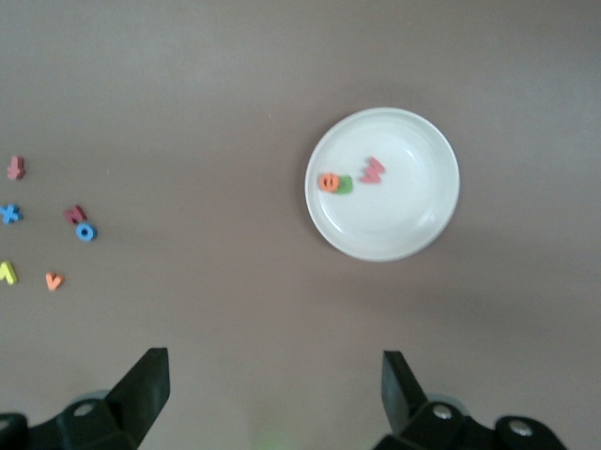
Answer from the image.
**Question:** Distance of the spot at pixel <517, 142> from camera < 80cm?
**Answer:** yes

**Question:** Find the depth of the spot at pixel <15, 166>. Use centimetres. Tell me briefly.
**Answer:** Depth: 50.1cm.

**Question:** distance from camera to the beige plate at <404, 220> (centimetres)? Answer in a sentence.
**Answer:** It's roughly 49.9cm from the lens.

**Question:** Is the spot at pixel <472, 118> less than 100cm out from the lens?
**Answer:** yes

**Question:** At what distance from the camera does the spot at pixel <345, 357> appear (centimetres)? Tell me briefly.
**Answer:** About 56.3cm from the camera.

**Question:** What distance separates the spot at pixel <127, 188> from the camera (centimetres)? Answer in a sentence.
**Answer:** Its depth is about 51.0cm.

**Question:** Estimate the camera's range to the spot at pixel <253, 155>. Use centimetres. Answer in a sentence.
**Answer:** Its depth is about 49.0cm.

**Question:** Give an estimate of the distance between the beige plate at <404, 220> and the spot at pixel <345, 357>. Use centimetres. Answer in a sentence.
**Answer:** They're about 23.3cm apart.

